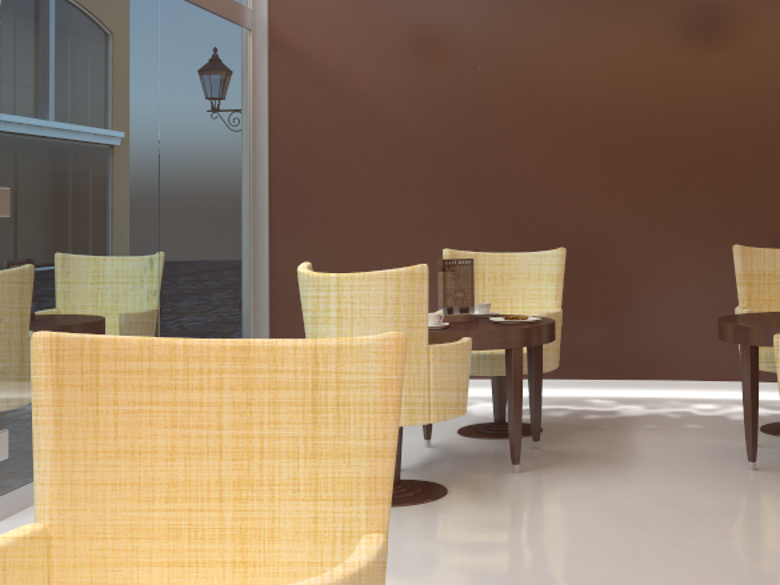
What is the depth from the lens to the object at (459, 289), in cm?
593.4
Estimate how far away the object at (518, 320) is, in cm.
587.9
